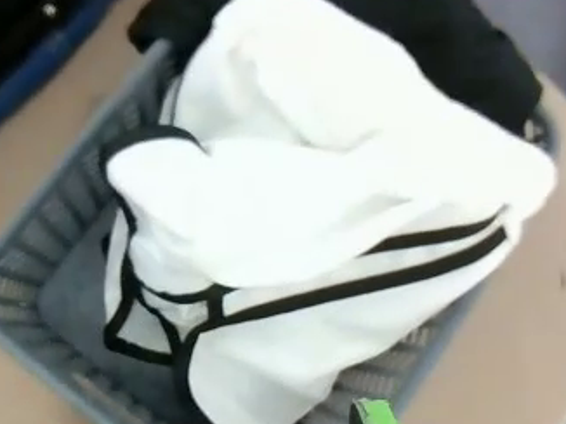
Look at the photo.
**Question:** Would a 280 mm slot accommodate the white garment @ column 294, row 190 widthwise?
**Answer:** yes

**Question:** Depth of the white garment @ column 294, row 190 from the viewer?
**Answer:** 30.6 cm from the camera.

